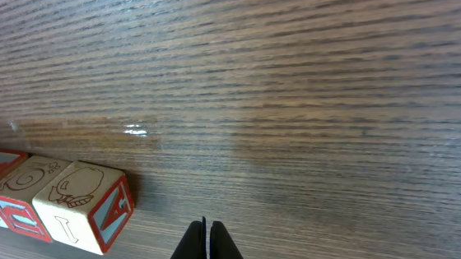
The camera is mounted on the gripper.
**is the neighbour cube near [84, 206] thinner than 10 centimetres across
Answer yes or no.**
Yes

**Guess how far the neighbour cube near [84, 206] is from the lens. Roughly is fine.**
4 inches

